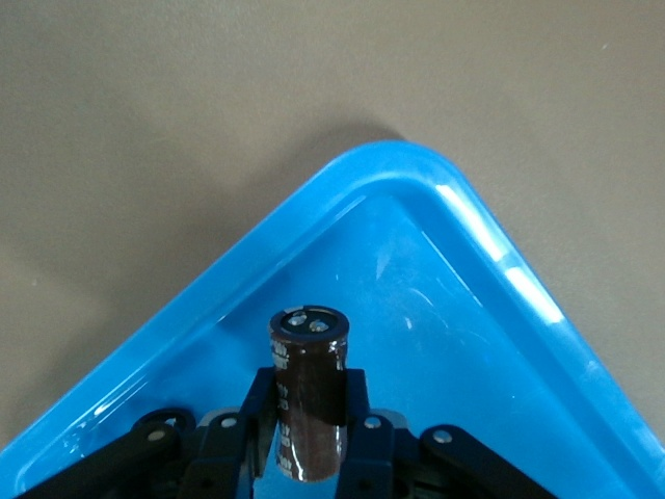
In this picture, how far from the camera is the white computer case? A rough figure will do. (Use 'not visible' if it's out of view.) not visible
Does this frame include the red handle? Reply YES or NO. NO
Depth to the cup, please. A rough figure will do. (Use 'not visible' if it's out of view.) not visible
